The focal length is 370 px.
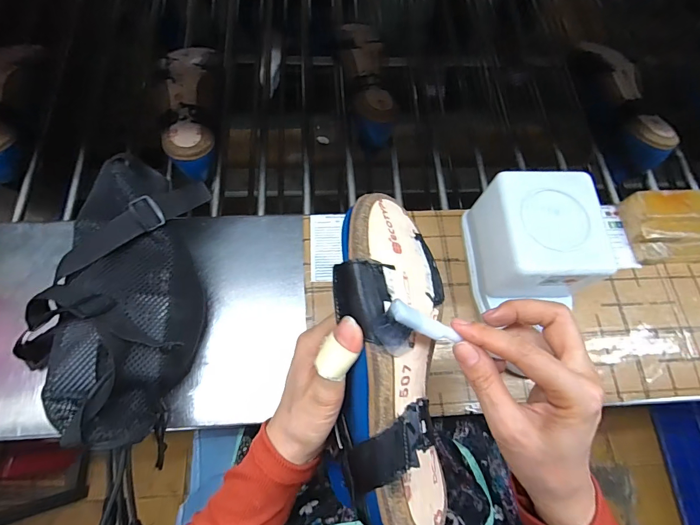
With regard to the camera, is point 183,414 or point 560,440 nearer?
point 560,440

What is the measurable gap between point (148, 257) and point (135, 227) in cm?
3.0

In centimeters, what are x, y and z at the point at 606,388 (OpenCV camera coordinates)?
(27.6, 13.6, 41.3)

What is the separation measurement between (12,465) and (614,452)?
1.564 metres

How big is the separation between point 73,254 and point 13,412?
174 millimetres

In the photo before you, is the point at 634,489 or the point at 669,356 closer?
the point at 669,356

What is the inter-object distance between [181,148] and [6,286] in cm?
25.1

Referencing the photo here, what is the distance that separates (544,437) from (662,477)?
52.27 inches

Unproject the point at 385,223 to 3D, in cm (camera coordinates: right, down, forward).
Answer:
(2.4, -2.7, 26.2)

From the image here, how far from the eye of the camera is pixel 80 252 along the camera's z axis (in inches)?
13.82

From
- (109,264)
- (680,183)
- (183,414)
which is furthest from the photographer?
(680,183)

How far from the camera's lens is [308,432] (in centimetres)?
24.3

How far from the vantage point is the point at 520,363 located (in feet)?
0.716

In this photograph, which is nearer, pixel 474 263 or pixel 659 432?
pixel 474 263

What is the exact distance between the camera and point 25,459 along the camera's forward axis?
820mm

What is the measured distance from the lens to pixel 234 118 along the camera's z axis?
85.4cm

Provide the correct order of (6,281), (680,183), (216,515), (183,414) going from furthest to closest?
1. (680,183)
2. (6,281)
3. (183,414)
4. (216,515)

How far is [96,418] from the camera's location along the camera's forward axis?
290mm

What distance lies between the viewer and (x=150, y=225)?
1.120ft

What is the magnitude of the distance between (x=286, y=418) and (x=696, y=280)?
0.512 metres

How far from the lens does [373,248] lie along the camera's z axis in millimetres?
239

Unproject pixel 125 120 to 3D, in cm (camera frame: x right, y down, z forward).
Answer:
(-34.0, -21.5, 55.5)

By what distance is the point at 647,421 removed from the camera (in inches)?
46.21
